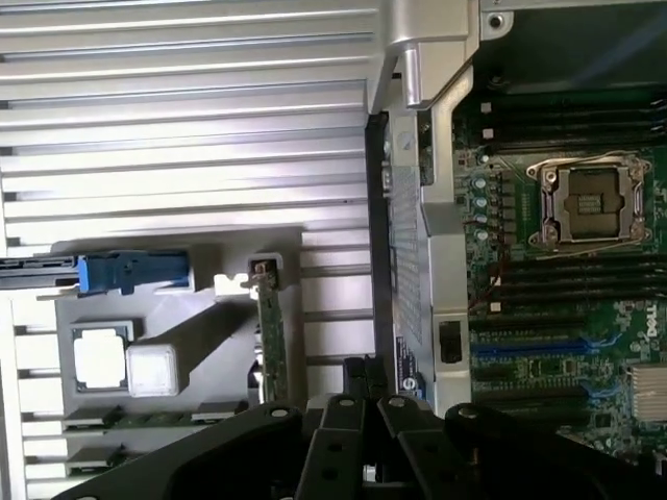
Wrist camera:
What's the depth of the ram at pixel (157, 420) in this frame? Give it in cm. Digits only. 34.4
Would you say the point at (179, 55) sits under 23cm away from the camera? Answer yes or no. no
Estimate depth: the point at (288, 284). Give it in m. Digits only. 0.348
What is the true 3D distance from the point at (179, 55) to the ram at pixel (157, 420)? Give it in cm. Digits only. 31.5
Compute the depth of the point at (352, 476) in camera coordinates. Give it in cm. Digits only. 7.5
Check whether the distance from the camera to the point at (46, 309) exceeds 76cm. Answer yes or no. no
